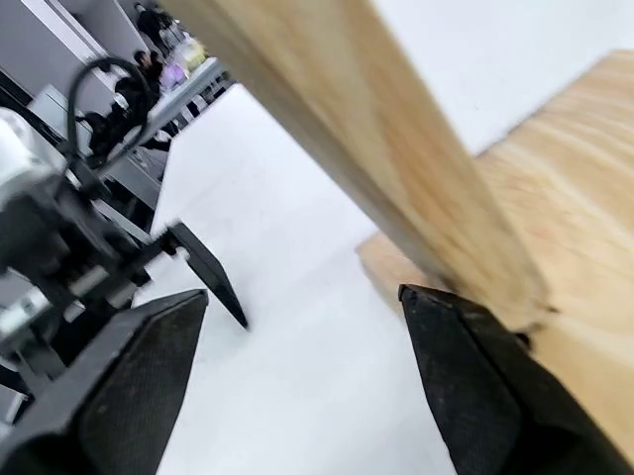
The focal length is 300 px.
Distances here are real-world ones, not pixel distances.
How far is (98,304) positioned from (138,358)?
0.160m

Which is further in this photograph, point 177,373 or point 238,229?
point 238,229

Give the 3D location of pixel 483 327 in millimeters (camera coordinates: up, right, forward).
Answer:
(-14, 38, 66)

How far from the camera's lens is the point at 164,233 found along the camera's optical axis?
0.677 feet

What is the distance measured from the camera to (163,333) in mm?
74

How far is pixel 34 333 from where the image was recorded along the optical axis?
0.176 m

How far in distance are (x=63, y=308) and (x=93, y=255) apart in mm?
35

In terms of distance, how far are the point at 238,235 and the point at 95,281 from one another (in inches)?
4.33

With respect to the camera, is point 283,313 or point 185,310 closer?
point 185,310

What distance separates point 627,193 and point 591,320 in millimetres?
51

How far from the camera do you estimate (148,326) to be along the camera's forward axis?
0.225ft

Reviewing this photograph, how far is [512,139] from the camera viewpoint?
0.148m

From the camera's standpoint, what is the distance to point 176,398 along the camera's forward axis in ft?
0.263

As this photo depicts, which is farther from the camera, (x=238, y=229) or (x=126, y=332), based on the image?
(x=238, y=229)

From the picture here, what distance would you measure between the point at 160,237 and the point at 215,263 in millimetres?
47

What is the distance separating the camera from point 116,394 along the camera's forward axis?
5.7cm

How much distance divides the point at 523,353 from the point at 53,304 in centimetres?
22.1

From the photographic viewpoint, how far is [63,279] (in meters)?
0.176

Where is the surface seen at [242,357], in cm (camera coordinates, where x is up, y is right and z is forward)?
(-5.5, -4.1, 17.7)

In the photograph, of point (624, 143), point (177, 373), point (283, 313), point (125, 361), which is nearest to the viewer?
point (125, 361)

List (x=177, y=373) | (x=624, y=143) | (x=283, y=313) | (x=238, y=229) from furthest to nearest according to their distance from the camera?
(x=238, y=229) → (x=283, y=313) → (x=624, y=143) → (x=177, y=373)

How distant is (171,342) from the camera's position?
0.077m

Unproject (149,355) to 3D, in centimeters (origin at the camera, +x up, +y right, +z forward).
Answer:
(-2.0, -3.6, 6.7)
